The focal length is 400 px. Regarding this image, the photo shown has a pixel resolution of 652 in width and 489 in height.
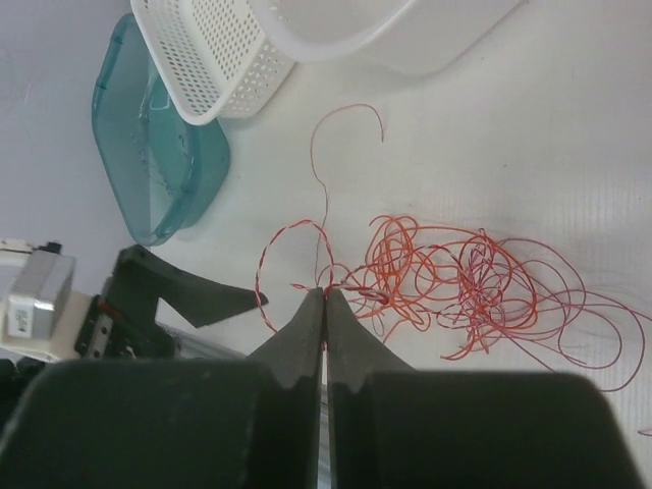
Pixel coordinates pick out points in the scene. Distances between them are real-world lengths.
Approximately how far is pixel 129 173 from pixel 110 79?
180 millimetres

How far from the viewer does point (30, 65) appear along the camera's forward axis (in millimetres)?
688

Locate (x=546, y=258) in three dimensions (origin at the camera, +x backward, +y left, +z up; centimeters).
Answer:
(-33.7, -18.7, -1.1)

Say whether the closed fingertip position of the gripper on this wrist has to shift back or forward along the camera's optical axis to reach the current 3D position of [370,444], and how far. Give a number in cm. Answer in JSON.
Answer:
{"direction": "back", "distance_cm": 11.5}

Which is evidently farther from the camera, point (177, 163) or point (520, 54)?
point (177, 163)

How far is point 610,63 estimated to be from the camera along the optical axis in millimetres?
303

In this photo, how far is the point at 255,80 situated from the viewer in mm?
476

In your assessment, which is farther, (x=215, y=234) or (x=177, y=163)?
(x=177, y=163)

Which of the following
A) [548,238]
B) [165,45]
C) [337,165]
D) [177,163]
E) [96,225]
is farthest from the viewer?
[96,225]

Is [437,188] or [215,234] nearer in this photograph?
[437,188]

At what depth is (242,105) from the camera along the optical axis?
1.679 ft

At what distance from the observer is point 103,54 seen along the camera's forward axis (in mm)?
781

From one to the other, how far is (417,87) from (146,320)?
0.34 meters

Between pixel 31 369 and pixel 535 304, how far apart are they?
1.307 feet

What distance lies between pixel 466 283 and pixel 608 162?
0.15 meters

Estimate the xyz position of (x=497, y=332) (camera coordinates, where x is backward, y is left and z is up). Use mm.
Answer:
(-365, -157, -81)

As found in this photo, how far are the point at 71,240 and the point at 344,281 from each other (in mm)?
580

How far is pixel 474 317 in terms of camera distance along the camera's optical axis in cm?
37.8

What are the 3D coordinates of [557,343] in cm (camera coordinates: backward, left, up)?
(-33.3, -19.5, -8.4)

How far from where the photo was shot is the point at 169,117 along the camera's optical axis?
0.74 metres

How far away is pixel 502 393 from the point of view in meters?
0.03

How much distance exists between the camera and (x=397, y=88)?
1.383 feet

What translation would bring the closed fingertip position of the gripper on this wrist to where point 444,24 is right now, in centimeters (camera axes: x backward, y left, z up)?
(-15.3, -9.1, 18.6)

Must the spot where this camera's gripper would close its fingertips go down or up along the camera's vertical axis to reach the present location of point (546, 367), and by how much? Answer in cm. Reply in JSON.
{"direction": "down", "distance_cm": 8.8}

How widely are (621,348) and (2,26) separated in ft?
3.15

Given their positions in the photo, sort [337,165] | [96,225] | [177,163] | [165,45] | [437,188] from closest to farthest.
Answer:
[437,188], [337,165], [165,45], [177,163], [96,225]

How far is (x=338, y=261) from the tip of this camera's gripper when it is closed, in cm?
33.3
